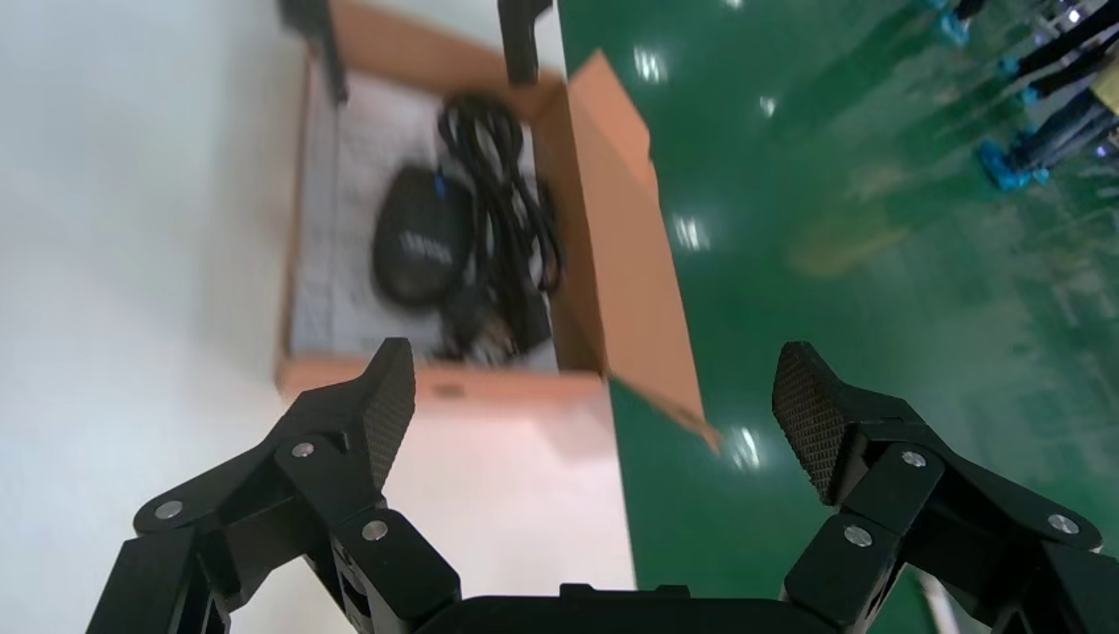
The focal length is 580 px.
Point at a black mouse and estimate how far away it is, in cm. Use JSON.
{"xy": [425, 221], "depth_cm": 34.4}
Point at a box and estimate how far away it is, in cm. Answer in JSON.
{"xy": [619, 326], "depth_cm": 36.5}
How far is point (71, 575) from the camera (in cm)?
23.5
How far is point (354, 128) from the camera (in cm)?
36.5
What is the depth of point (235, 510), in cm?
9.2
